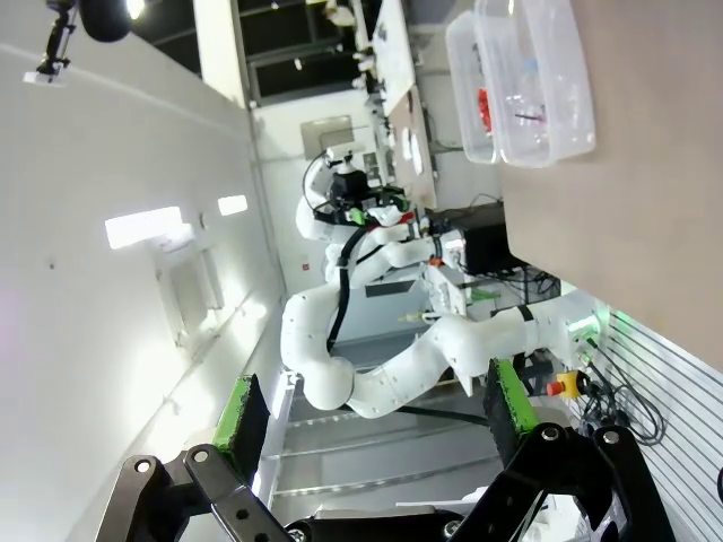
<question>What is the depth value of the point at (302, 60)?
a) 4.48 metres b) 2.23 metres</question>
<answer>a</answer>
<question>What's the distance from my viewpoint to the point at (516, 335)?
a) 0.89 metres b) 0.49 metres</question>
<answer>a</answer>
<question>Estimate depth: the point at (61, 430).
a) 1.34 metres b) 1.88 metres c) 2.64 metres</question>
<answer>a</answer>
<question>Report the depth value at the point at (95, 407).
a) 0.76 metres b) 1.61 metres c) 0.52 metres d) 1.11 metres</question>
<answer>b</answer>
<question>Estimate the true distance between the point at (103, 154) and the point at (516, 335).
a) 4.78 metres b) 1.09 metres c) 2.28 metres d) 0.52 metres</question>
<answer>c</answer>
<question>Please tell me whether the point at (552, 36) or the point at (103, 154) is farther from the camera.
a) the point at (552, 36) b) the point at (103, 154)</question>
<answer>b</answer>
